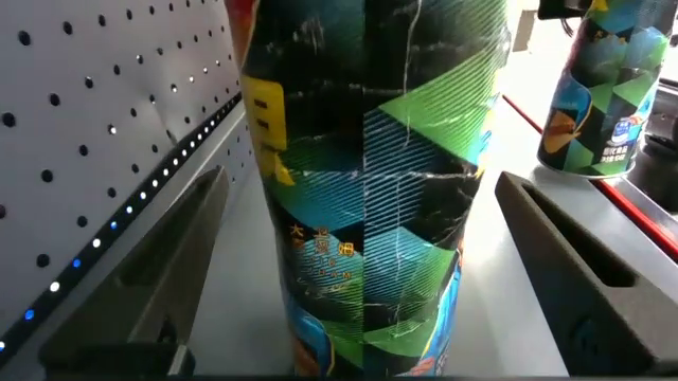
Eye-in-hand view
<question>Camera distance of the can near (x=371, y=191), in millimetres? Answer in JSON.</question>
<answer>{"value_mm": 71}</answer>
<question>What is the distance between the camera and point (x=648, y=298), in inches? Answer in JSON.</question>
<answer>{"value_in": 2.9}</answer>
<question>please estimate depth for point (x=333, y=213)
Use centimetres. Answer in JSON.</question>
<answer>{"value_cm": 7.5}</answer>
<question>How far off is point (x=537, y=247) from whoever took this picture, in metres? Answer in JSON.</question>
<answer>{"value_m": 0.100}</answer>
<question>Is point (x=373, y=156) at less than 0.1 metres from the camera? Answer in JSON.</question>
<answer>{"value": true}</answer>
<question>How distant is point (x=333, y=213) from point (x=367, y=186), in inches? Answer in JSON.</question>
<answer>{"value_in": 0.4}</answer>
